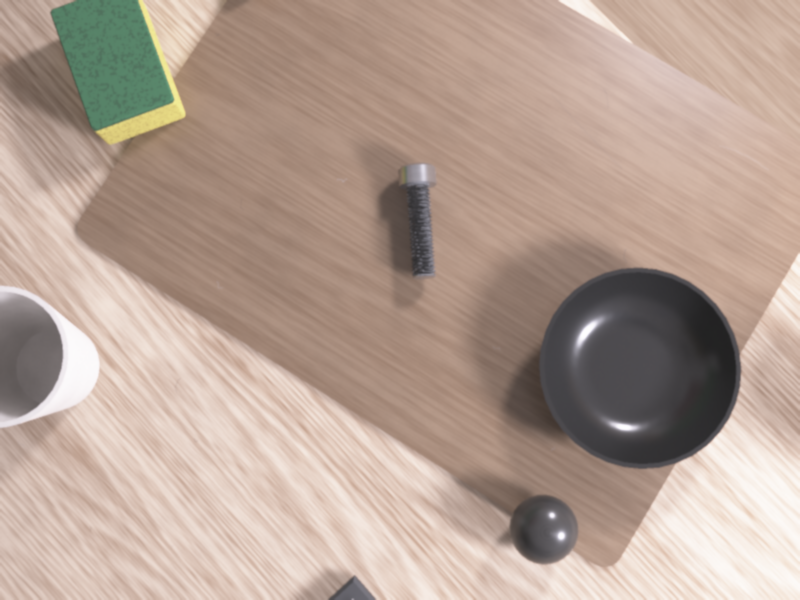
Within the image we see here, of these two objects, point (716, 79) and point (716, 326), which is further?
point (716, 79)

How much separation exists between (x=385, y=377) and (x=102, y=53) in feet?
0.914

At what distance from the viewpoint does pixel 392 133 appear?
0.696 m

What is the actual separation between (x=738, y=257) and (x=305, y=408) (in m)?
0.303

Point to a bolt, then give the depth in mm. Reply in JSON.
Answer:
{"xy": [419, 215], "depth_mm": 670}

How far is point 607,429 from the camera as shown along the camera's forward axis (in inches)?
26.01

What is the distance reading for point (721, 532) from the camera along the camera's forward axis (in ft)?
2.175

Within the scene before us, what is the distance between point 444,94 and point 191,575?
0.359 metres

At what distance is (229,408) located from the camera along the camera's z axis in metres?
0.676

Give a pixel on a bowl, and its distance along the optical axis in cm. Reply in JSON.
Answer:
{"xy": [640, 368], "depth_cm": 67.0}

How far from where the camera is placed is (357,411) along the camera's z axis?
2.206 ft

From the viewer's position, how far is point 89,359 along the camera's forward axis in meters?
0.647

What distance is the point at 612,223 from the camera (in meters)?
0.687

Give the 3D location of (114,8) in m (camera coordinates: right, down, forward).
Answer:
(-0.186, -0.189, 0.669)

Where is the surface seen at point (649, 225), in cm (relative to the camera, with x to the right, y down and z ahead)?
(16.6, -5.0, 68.6)

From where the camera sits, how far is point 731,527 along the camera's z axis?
0.663 metres

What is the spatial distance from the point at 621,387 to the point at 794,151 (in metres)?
0.200

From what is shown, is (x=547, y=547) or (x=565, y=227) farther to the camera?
(x=565, y=227)

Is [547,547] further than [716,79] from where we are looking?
No
